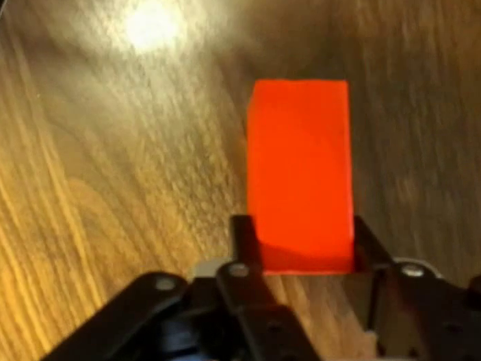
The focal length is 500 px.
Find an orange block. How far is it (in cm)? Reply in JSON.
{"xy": [299, 109], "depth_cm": 15.9}
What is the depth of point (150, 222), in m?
0.239
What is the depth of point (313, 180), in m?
0.156
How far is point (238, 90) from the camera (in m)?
0.218
